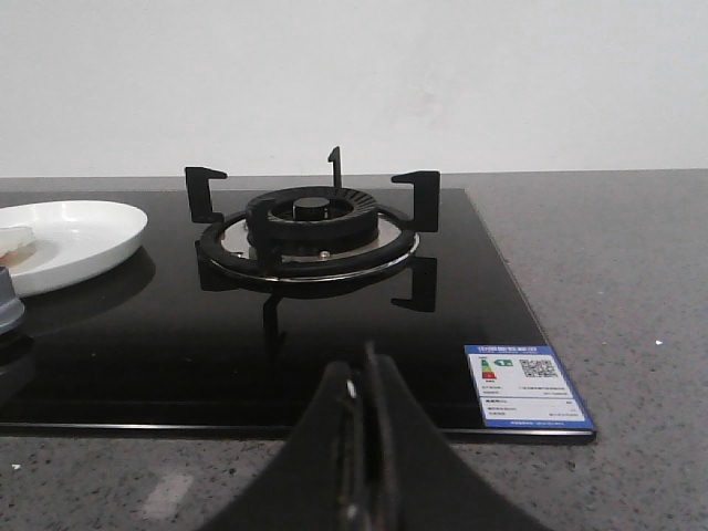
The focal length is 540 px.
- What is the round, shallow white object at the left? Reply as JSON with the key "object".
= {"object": "plate"}
- Is the camera more than 10 centimeters away from the blue label at column 529, row 384?
= Yes.
- Not the pixel distance, the real one: how far is the spot at column 396, row 47 from the blue label at column 529, row 384 in centimeters?
= 50.7
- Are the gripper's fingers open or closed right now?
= The gripper looks closed, with its dark fingers together at the bottom of the view.
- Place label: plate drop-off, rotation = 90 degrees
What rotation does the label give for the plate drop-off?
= 90 degrees
- Estimate the distance from the camera to the spot at column 248, row 287. Measure in centimeters.
= 37.8
- From this vantage point, how far off is the spot at column 159, row 488 in centimeters?
= 21.9
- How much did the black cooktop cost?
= I can't tell the cooktop's price from this photo.
